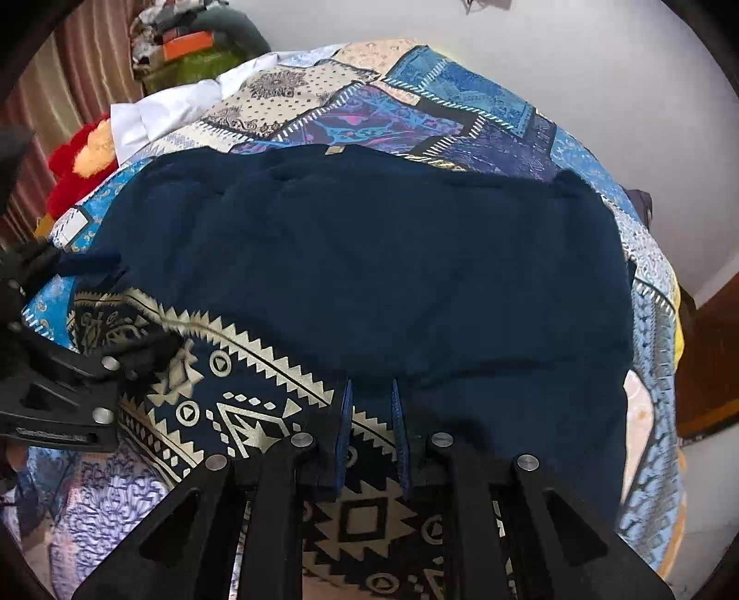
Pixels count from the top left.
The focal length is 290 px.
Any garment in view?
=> yes
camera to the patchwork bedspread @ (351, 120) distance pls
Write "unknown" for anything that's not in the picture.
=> 33.0cm
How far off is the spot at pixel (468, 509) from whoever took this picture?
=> 4.9cm
